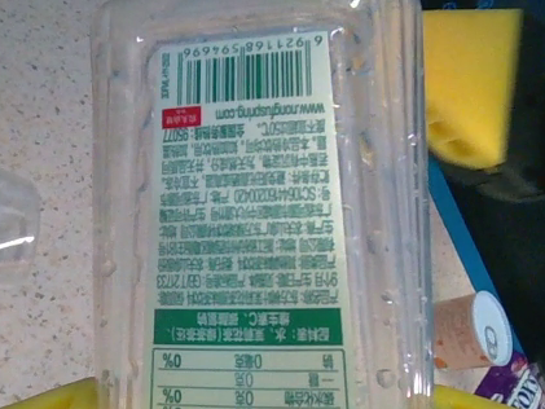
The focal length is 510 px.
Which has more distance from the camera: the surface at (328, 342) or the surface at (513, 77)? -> the surface at (513, 77)
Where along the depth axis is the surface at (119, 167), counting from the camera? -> 0.083 m
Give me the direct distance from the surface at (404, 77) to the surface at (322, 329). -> 0.042 m
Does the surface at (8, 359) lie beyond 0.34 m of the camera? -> no
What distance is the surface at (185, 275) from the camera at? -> 0.078 m
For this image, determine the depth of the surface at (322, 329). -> 0.074 m
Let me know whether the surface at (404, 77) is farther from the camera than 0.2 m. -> no
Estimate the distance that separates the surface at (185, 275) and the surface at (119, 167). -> 0.022 m
